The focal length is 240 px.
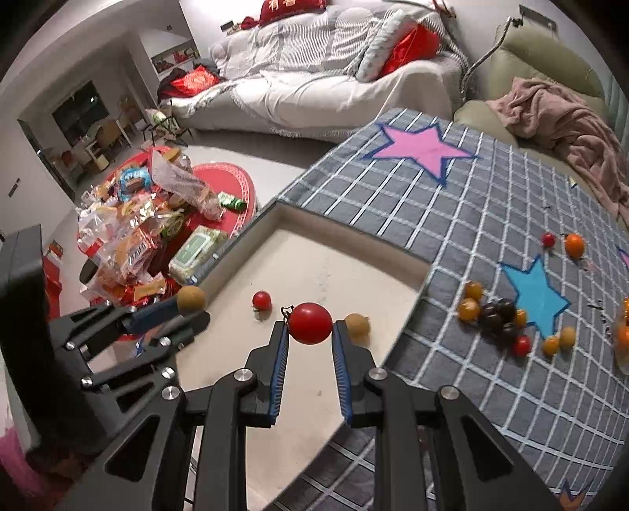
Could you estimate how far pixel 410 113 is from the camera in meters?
0.45

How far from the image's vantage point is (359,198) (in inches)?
12.74

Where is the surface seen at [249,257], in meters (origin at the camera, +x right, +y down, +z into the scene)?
(-0.075, -0.014, 0.300)

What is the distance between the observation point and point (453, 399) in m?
0.06

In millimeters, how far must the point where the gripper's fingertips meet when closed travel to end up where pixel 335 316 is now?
110

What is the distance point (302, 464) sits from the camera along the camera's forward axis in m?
0.16

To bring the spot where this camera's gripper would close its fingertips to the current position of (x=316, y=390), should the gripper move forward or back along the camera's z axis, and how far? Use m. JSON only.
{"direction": "forward", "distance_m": 0.070}

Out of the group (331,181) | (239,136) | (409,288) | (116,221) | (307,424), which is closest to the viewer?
(307,424)

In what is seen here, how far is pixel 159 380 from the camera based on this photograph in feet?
0.34

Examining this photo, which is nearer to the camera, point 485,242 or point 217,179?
point 485,242

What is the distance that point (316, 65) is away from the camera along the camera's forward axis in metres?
1.20

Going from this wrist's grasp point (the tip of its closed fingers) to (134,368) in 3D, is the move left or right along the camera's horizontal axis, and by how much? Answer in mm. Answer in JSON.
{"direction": "left", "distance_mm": 100}

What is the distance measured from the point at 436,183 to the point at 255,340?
1.081ft

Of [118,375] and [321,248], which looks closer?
[118,375]

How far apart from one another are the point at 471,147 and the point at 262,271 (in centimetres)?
45.6

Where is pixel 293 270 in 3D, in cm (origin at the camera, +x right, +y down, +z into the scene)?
(-1.7, 0.2, 27.5)

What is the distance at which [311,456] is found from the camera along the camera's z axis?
0.17 m

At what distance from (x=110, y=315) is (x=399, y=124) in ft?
1.86

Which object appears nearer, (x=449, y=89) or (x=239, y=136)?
(x=449, y=89)

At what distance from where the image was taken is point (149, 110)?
1.65 m

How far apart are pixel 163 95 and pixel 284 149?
1.73 m

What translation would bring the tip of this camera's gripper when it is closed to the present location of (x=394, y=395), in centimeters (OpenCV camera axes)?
(2.6, 0.4, -6.3)

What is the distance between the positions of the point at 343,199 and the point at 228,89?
1.71m

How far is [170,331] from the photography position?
0.14 m

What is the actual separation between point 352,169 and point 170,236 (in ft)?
1.55

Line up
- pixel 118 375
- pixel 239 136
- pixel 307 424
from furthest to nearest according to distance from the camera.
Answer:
pixel 239 136
pixel 307 424
pixel 118 375

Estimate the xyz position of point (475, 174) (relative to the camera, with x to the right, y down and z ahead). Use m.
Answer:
(0.281, -0.159, 0.312)
